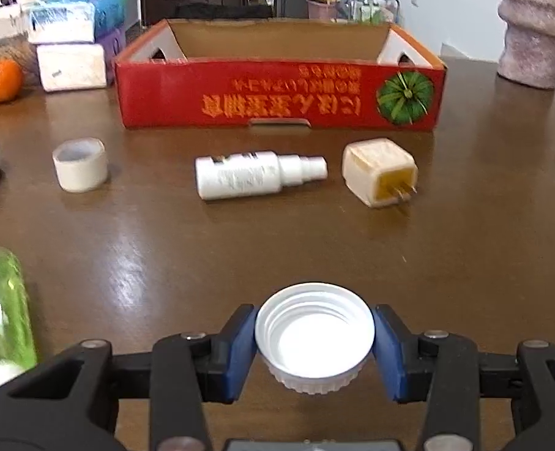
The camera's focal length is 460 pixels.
Camera distance of the spot at [158, 18]? Answer in a sentence.
Answer:
The distance between the lens and the spot at [158, 18] is 4.466 m.
Camera distance of the beige plug adapter at [380, 172]? Answer in a sentence.
Answer:
The distance between the lens and the beige plug adapter at [380, 172] is 0.320 m.
Camera distance of the white spray bottle at [252, 175]? Answer in a sentence.
Answer:
The distance between the lens and the white spray bottle at [252, 175] is 0.332 m.
Camera distance of the orange at [1, 80]? Answer in a sentence.
Answer:
The distance between the lens and the orange at [1, 80] is 0.519 m.
